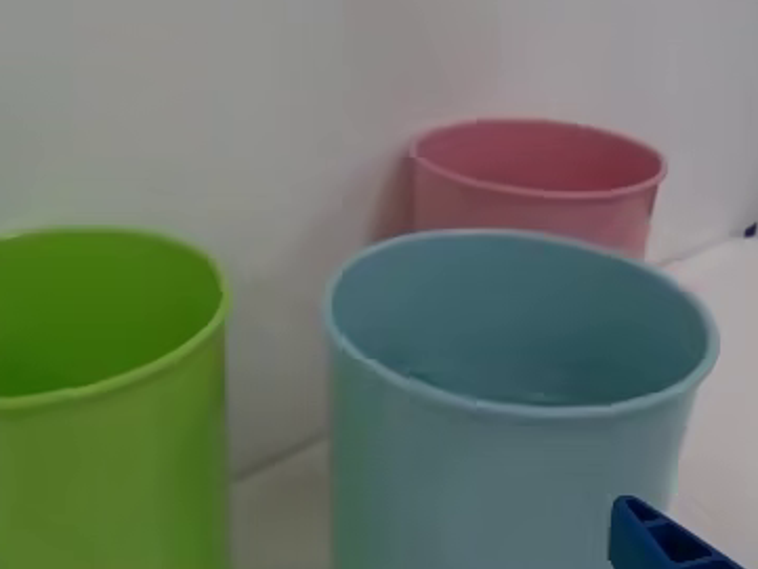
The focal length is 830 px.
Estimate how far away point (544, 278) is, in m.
0.428
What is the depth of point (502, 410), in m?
0.293
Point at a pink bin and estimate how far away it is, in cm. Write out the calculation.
Location: (507, 192)
Opposite edges: (412, 166), (656, 196)
Size in pixels = √((656 - 412)² + (196 - 166)²) = 246 px
Real size ≈ 15.1 cm
Distance from the camera = focal length × real size / size in pixels = 830 × 15.1 / 246 = 50.9 cm
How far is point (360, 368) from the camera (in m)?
0.323
